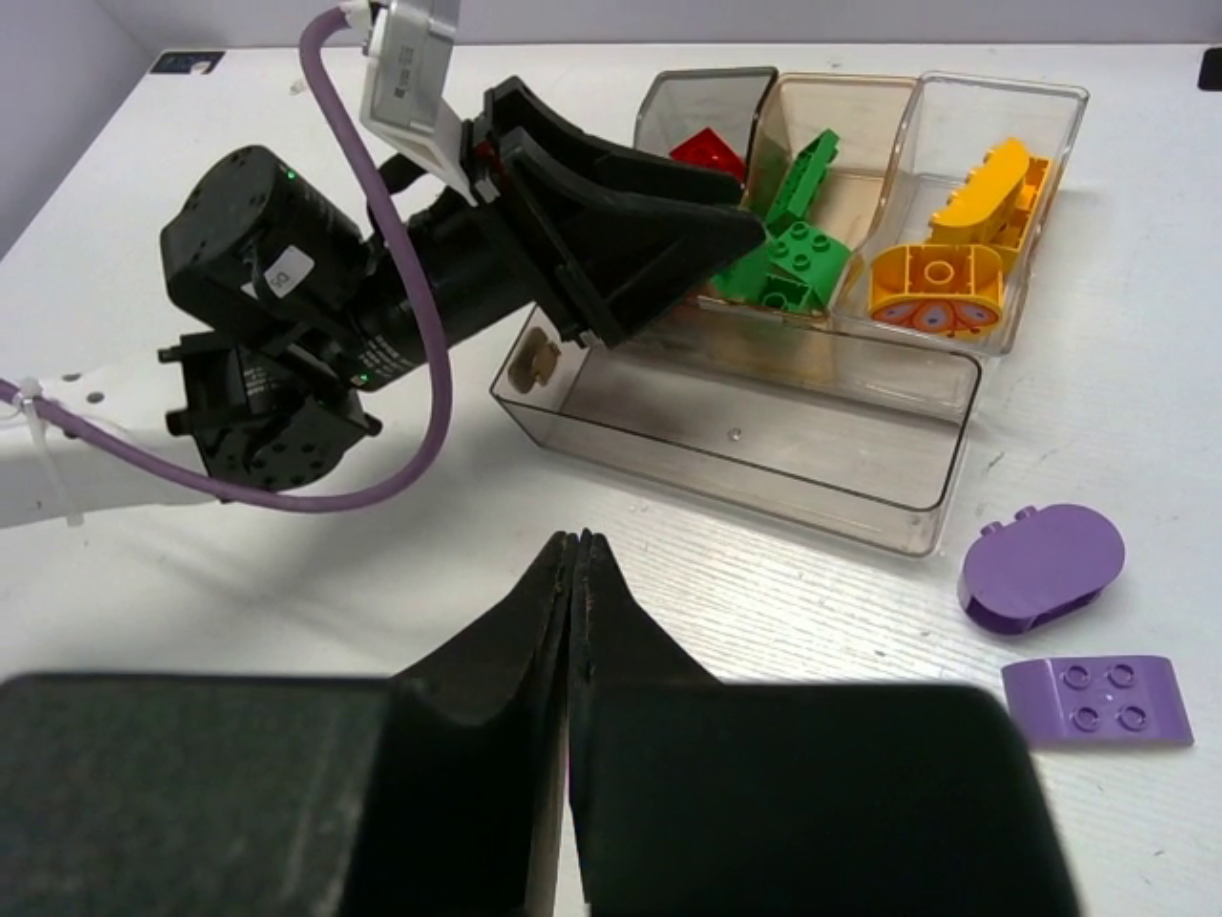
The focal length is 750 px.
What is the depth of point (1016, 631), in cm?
32.0
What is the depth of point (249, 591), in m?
0.473
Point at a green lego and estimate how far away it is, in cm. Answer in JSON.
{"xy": [804, 180], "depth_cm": 43.2}
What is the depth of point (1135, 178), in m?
0.403
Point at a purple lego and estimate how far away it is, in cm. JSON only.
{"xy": [1075, 698], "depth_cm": 29.3}
